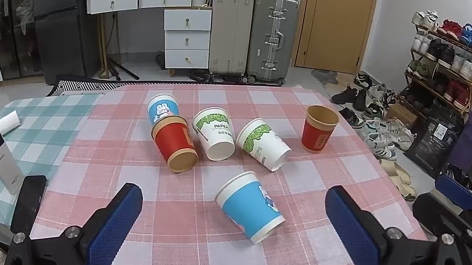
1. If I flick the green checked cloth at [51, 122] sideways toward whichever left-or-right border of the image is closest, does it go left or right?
left
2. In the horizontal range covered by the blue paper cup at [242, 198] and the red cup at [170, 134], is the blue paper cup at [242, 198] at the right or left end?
right
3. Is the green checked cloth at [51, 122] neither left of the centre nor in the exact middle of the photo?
no
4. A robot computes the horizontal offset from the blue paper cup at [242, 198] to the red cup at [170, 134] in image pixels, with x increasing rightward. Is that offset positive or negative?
negative
